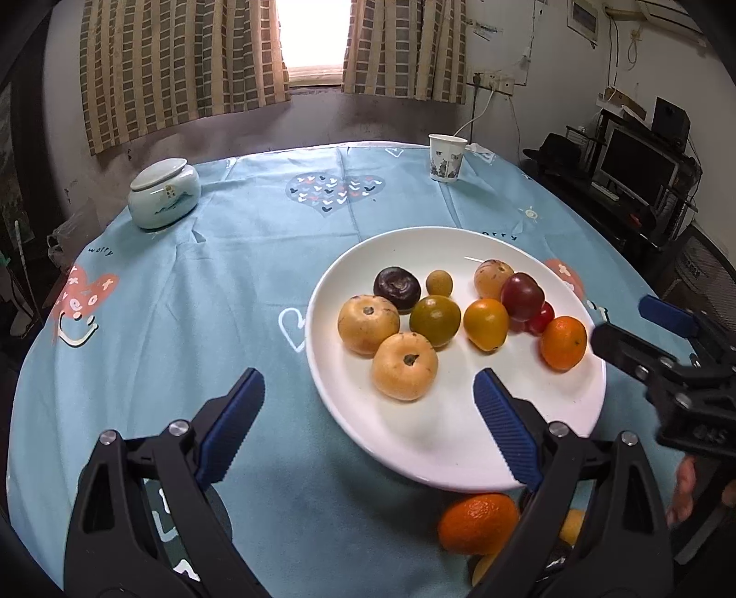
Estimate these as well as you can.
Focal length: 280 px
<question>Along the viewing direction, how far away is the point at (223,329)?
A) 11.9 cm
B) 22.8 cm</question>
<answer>B</answer>
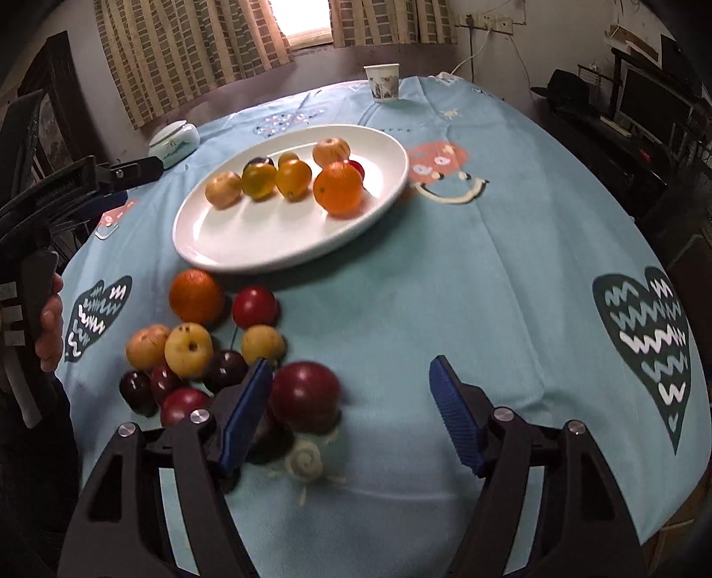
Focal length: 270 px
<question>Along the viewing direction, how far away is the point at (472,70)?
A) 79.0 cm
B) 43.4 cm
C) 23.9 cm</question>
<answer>A</answer>
